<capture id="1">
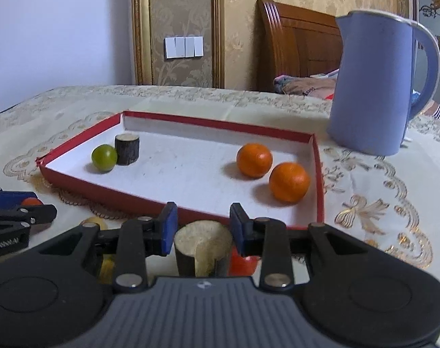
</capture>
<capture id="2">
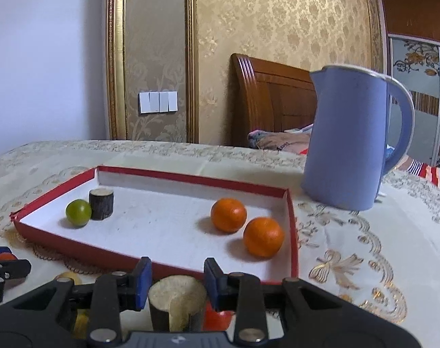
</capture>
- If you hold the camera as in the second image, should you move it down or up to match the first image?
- down
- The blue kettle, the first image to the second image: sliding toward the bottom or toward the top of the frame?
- toward the bottom
